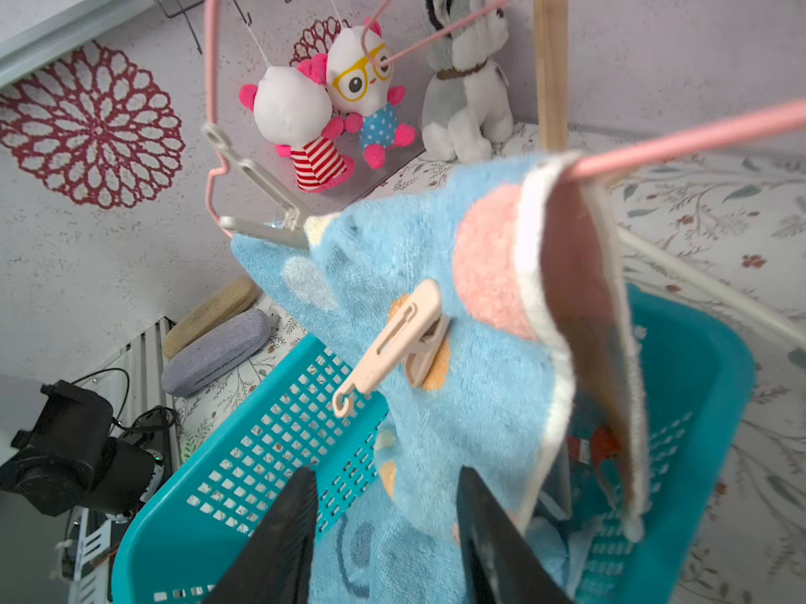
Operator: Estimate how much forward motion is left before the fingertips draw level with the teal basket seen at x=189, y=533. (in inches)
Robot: 3.7 in.
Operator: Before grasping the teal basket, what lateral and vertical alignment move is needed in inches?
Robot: Left by 6.1 in, down by 7.3 in.
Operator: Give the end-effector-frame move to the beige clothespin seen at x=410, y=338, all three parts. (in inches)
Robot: Right by 0.4 in, up by 0.6 in, forward by 2.0 in.
